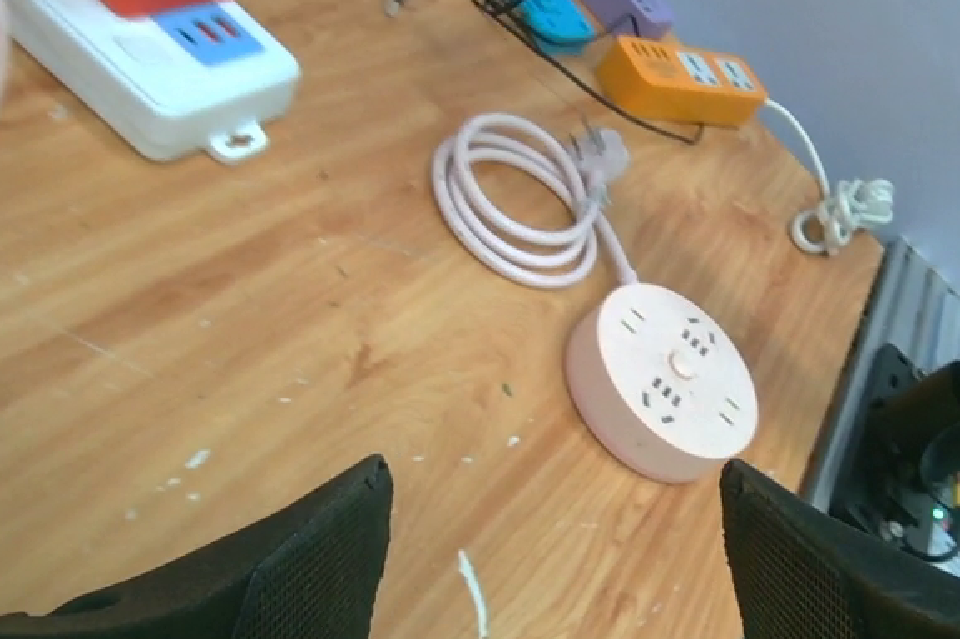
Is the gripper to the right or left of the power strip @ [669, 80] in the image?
left
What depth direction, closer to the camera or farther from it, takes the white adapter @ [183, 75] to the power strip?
farther
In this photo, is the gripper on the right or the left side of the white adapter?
right
